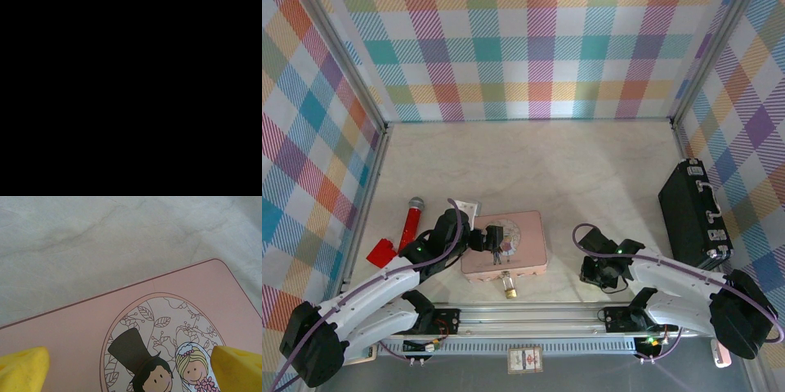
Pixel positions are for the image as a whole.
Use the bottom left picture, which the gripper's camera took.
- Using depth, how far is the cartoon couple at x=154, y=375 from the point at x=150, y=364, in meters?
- The distance is about 0.009 m.
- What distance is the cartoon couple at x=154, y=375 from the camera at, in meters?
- Approximately 0.120 m.
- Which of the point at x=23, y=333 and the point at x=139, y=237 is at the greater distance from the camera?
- My answer is the point at x=139, y=237.
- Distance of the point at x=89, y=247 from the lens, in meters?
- That's 0.246 m.
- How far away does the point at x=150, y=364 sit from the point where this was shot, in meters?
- Around 0.122 m.
